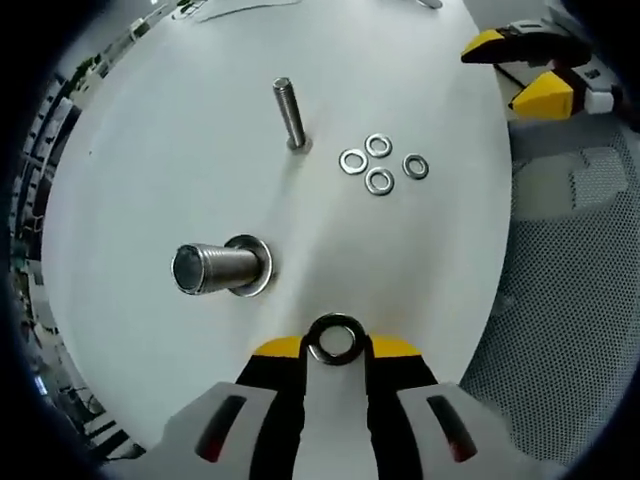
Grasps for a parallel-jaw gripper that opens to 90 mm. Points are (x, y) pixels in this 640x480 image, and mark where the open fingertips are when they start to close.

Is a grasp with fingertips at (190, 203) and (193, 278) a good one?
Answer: No

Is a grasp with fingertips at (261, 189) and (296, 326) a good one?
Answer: No

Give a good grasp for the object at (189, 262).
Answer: [[204, 232], [251, 306]]

